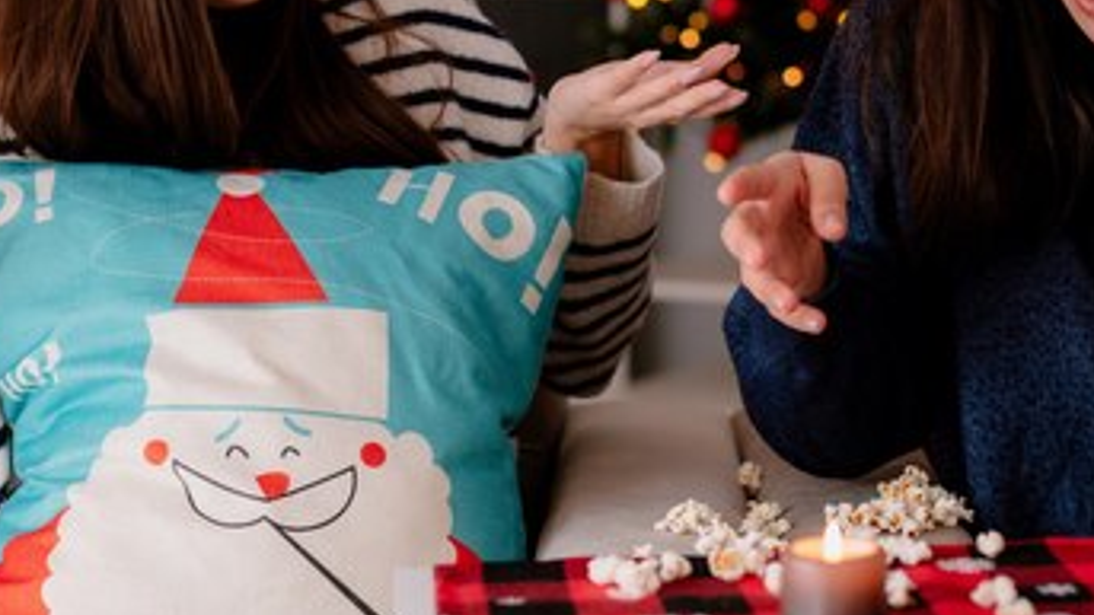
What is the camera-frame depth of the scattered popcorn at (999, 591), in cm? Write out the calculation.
Edge pixels: (971, 593), (1028, 600)
Physical size across the view ~ 2.8 cm
Size in the image = sqrt((1028 - 971)**2 + (600 - 593)**2) = 57 px
Focal length ~ 2320 px
Distance from the camera = focal length * physical size / size in the image = 2320 * 2.8 / 57 = 114.0 cm
